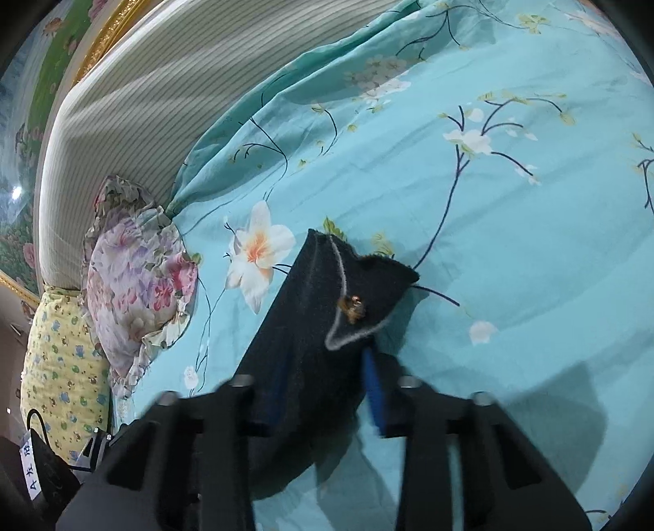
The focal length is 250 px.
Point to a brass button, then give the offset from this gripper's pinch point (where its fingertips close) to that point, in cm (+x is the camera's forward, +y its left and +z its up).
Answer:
[352,306], offset (-2.4, -1.1, 2.1)

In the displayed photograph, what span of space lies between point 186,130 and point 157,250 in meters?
0.188

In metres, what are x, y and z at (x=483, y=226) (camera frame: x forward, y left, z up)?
(0.103, -0.076, 0.020)

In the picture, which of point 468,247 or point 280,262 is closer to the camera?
point 468,247

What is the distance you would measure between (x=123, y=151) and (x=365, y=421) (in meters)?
0.441

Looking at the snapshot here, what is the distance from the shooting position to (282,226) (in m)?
0.227

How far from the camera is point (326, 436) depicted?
0.117 meters

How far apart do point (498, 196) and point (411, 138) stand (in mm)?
78

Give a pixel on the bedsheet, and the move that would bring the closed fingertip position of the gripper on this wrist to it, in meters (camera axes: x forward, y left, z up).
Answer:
(490,204), offset (-0.027, -0.081, 0.069)

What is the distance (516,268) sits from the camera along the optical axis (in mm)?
87

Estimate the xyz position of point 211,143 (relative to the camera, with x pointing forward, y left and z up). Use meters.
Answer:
(0.291, 0.157, 0.173)

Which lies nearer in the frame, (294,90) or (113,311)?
(294,90)

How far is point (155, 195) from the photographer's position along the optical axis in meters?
0.333

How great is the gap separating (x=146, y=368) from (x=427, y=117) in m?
0.523

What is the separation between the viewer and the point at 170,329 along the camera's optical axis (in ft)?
1.017

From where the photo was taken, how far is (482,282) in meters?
0.097

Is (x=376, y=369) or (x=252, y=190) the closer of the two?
(x=376, y=369)

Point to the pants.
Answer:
(327, 310)

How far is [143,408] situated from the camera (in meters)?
0.314

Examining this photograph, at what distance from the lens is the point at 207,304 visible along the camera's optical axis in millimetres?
272

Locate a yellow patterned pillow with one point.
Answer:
(61,367)
